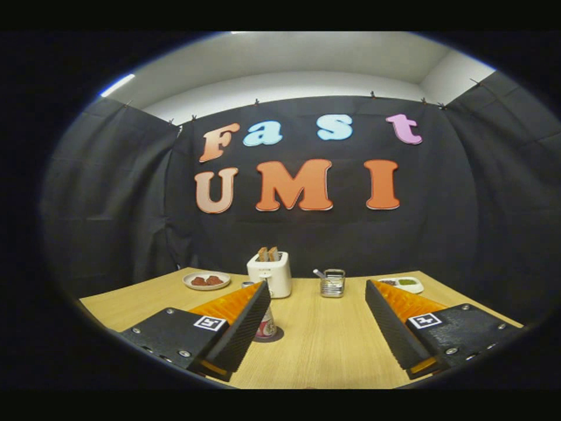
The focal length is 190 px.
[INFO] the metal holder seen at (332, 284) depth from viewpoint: 61.4 cm.
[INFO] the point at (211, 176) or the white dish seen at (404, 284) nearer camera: The white dish seen at (404, 284).
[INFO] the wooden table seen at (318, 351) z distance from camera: 30.2 cm.
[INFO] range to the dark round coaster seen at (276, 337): 38.1 cm.
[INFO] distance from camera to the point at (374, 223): 81.8 cm.
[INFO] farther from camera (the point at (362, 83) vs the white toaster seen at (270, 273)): The point at (362, 83).
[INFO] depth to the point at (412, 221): 76.6 cm.
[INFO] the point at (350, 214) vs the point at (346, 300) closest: The point at (346, 300).
